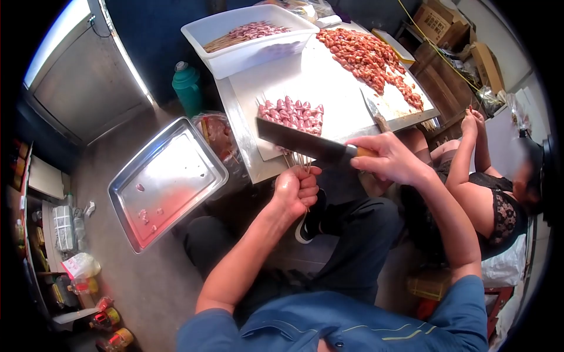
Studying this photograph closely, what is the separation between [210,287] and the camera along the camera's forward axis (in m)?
0.260

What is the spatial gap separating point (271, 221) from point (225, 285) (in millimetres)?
140

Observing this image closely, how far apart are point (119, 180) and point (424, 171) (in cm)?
92.1

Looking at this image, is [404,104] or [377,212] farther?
[404,104]

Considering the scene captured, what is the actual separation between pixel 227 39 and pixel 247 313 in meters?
0.786

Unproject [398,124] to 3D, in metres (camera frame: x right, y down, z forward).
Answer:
(0.360, -0.171, 0.447)

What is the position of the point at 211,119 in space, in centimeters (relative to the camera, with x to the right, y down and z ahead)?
(-25.4, -22.6, 60.2)

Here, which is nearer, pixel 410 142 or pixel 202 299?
pixel 202 299

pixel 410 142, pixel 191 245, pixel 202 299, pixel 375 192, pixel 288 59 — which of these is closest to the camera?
pixel 202 299

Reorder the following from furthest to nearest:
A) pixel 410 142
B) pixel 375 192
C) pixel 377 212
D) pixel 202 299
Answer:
pixel 375 192, pixel 410 142, pixel 377 212, pixel 202 299

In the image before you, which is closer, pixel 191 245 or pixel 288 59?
pixel 191 245

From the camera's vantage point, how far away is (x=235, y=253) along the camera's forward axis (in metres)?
0.292

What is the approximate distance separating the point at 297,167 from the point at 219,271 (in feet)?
0.789

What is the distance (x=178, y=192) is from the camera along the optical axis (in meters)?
0.565

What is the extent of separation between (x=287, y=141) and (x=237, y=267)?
0.829ft

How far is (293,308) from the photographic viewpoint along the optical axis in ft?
0.895

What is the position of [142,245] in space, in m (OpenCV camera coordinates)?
(-0.501, 0.237, 0.479)

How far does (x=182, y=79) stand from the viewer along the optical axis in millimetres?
623

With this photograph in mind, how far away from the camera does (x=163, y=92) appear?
2.744ft

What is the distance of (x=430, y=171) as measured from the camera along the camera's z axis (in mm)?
204

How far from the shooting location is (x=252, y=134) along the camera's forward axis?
1.261 ft

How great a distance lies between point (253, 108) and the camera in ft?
1.328

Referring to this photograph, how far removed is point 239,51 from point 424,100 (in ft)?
2.376
